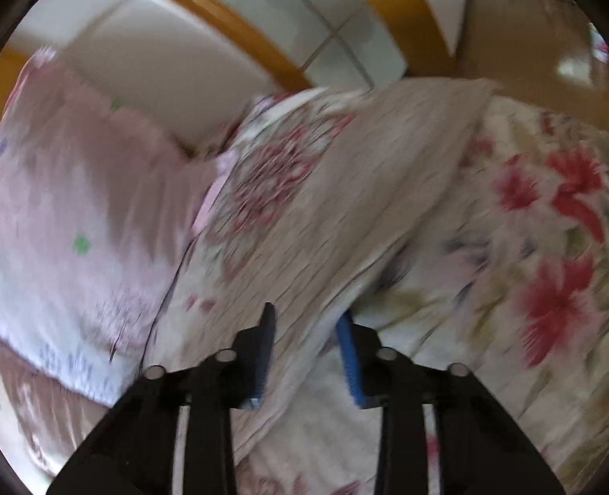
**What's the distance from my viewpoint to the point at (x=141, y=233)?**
Approximately 220 millimeters.

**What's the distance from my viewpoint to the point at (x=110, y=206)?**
Approximately 194 millimeters.

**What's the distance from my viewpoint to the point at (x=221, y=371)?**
Approximately 70 millimeters.

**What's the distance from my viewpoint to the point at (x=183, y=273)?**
Approximately 256 millimeters.

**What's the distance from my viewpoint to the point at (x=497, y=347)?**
Approximately 66 millimeters.

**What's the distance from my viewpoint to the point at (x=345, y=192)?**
Approximately 138 millimeters.

